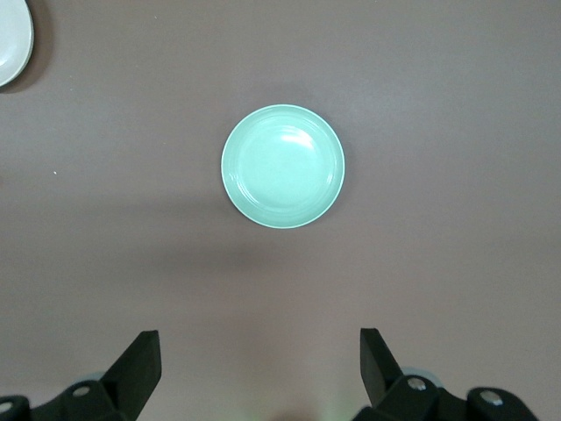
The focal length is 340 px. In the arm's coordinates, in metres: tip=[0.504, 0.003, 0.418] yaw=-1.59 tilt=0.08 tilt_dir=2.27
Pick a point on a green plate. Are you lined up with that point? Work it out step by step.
Green plate: pixel (283, 158)
Spot straight below the gripper: (289, 205)
Gap right in the picture ≈ -0.007 m
Gap up in the picture ≈ 0.078 m
Picture right, in the arm's axes = (cos(yaw), sin(yaw)) = (cos(-1.59), sin(-1.59)) = (-0.019, -1.000)
Picture up, in the arm's axes = (-sin(yaw), cos(yaw)) = (1.000, -0.019)
Move = gap right × picture right + gap up × picture up = -0.007 × (-0.019, -1.000) + 0.078 × (1.000, -0.019) = (0.078, 0.006) m
New position = tip + move = (0.504, 0.003) + (0.078, 0.006) = (0.582, 0.009) m
Length of the move = √(0.078² + 0.006²) = 0.078 m
Lined up (within 0.02 m)? 0.078 ≥ 0.02, so no
